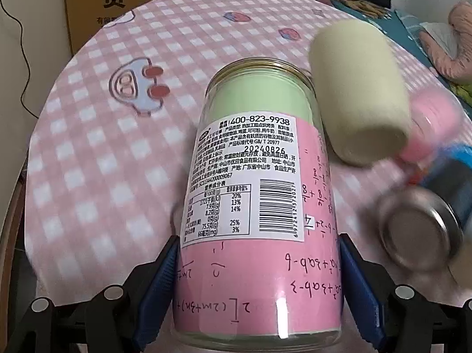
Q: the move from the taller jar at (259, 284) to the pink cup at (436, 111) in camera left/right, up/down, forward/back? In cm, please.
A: 15.5 centimeters right / 8.5 centimeters up / 12.4 centimeters forward
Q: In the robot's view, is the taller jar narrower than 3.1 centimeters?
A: No
